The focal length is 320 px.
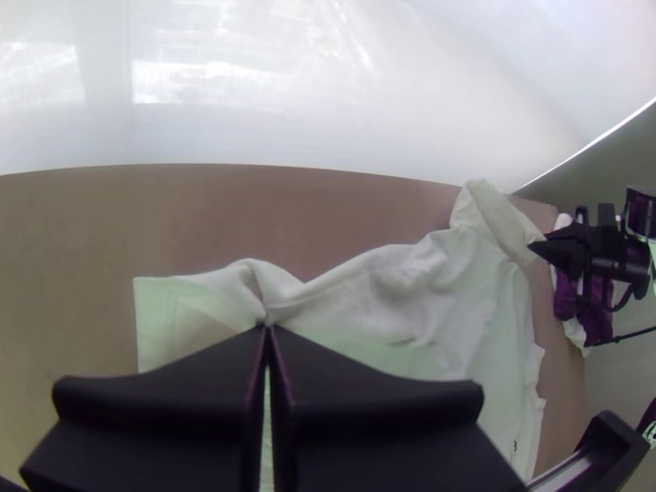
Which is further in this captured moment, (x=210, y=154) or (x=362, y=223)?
(x=210, y=154)

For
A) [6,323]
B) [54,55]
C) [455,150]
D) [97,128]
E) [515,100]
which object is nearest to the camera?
[6,323]

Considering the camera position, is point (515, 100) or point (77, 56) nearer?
point (77, 56)

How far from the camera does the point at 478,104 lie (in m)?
0.603

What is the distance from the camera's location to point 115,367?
7.57 inches

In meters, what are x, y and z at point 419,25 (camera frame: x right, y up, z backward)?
(0.169, 0.354, -0.406)

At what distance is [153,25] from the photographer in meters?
0.299

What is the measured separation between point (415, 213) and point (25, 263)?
43.3cm

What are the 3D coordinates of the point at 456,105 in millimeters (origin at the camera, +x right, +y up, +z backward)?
(296, 303, -603)

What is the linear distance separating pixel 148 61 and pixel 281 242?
13.87 inches

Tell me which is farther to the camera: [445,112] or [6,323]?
[445,112]

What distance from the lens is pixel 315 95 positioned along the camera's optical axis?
1.729ft

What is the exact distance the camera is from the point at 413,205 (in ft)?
1.303

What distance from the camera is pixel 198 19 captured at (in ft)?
1.053

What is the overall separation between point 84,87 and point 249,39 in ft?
0.896

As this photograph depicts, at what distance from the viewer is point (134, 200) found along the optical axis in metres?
0.242

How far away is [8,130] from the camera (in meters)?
0.307

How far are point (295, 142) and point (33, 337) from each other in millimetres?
583

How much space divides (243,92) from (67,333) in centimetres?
45.6

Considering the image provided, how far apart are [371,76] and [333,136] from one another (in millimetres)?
168

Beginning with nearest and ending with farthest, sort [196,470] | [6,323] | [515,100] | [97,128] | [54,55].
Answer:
[196,470], [6,323], [54,55], [97,128], [515,100]

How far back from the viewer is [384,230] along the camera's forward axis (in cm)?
35.8

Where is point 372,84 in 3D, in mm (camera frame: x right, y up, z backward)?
(93, 295, -524)
